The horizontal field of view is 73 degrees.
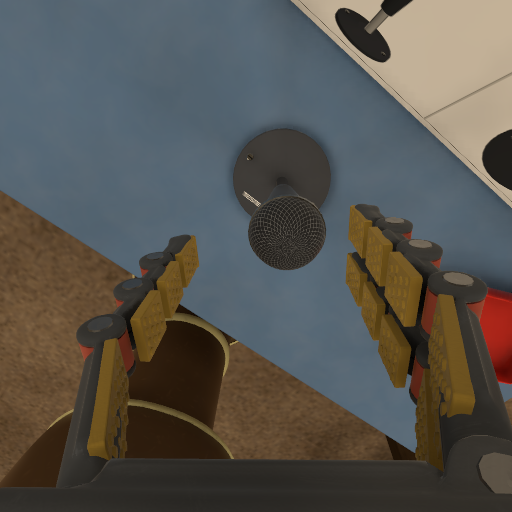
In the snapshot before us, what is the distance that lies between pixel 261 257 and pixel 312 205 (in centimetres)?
4.8

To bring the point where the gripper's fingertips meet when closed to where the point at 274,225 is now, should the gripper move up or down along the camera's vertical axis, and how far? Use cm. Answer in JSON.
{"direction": "up", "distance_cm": 2.2}

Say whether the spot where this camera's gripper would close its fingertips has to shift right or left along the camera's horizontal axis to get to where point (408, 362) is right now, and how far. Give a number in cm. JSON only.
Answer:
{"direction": "right", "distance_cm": 4.3}

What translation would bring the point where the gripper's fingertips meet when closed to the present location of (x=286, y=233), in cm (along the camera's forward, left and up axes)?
(4.4, -1.1, 1.7)

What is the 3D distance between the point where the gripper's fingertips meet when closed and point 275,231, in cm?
4.9

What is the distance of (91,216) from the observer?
422 mm

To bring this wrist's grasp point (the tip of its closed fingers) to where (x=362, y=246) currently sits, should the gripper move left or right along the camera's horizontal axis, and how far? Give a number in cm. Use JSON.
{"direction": "right", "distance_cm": 4.0}

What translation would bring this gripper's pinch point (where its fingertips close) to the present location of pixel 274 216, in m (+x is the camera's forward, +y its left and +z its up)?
(0.048, -0.004, 0.028)

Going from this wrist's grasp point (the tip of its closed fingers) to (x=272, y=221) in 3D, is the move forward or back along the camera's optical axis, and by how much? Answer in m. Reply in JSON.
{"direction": "forward", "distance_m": 0.047}

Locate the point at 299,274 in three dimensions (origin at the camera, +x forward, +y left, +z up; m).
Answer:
(0.443, -0.056, -0.024)

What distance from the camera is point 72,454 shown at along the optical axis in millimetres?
72

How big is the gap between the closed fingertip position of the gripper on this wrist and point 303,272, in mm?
279

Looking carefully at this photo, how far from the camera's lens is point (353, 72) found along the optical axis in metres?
0.34

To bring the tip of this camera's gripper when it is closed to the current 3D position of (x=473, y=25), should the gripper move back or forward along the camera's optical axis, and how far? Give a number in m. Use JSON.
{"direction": "forward", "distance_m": 0.079}

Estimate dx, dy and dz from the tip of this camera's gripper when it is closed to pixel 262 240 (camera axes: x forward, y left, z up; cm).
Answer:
(5.1, 0.3, 1.3)

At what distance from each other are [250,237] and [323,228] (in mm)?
49

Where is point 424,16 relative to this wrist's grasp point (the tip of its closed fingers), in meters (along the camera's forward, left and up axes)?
(0.093, -0.121, 0.185)

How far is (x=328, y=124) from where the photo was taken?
36.6 cm

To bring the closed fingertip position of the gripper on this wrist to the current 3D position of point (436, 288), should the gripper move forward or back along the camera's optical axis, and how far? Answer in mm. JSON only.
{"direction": "back", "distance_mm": 73}

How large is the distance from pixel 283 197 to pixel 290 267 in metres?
0.05
